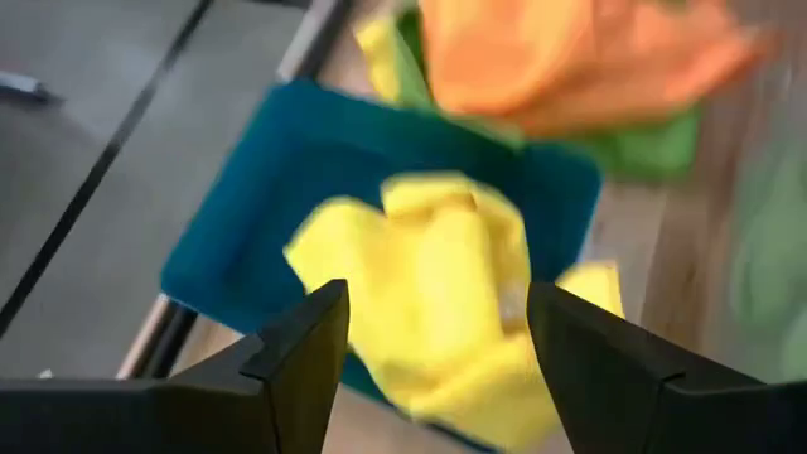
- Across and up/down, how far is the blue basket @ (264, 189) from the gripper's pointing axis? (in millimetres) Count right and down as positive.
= [-131, 30]
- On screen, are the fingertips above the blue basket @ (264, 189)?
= no
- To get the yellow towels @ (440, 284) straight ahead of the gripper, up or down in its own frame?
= down
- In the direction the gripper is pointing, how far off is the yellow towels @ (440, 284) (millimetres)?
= 107
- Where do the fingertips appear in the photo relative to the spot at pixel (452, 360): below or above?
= above
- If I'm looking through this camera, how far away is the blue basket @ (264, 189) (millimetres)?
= 346
